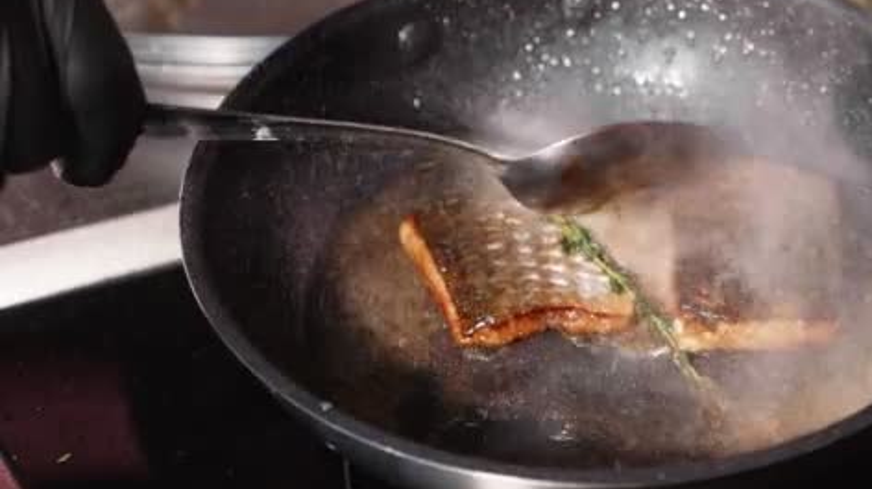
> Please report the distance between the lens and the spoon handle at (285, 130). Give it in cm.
~51.6 cm.
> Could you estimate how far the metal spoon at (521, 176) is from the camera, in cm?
~57.5 cm.
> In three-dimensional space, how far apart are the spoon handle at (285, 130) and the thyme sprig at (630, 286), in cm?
~11.6 cm.
